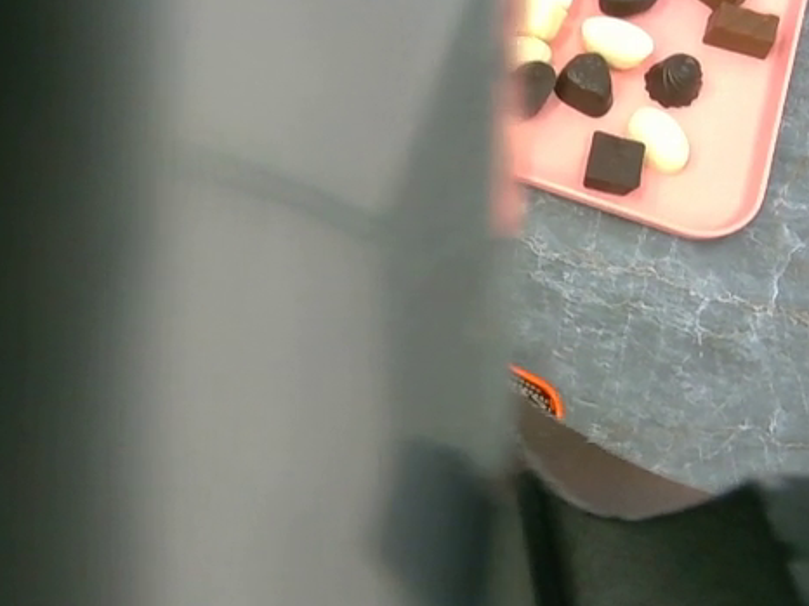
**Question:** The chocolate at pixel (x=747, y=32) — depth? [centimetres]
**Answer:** 36.9 cm

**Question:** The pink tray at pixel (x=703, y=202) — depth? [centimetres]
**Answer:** 35.1 cm

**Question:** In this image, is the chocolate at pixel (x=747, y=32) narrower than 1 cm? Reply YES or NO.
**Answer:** NO

